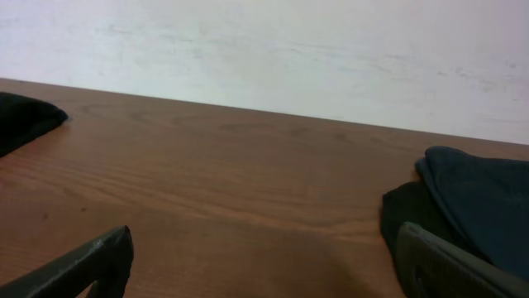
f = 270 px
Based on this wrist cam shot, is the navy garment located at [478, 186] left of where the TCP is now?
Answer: No.
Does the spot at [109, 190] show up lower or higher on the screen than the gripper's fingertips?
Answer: Higher.
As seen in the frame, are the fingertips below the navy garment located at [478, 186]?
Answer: Yes.
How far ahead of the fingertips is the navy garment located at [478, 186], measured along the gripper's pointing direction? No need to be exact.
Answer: About 23 cm.
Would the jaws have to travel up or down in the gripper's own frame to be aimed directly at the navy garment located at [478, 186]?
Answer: Down.
